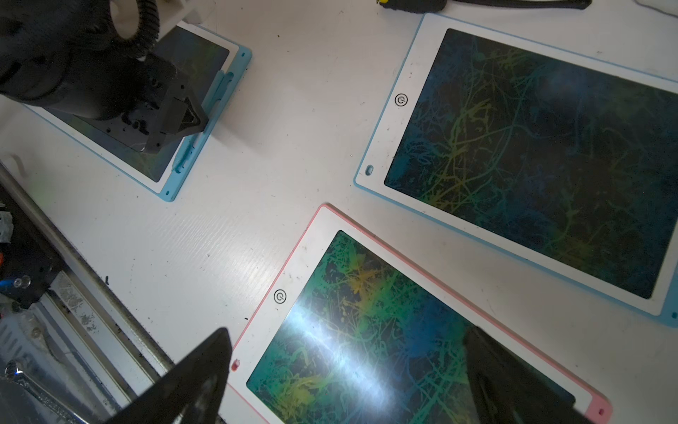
The range from the camera to point 146,289 is 25cm.
The distance from point 271,128 to point 146,289 is 21cm.
distance from point 320,150 to point 596,49 is roughly 28cm
The actual distance between point 535,345 and point 236,29 is close to 43cm.
